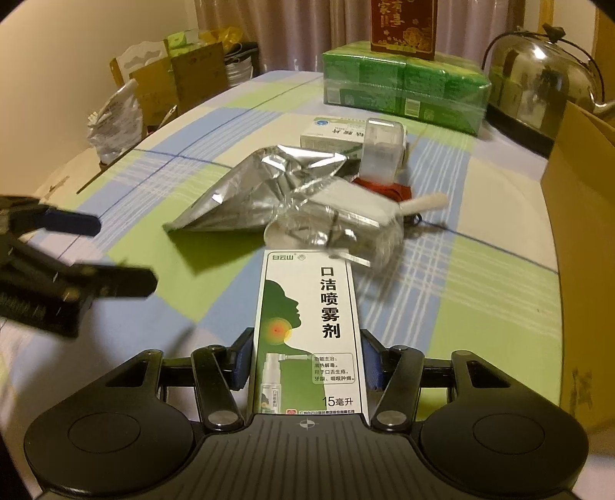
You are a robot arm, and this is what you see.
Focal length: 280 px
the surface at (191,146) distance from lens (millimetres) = 365
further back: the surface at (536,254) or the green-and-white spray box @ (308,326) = surface at (536,254)
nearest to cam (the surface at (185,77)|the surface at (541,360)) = surface at (541,360)
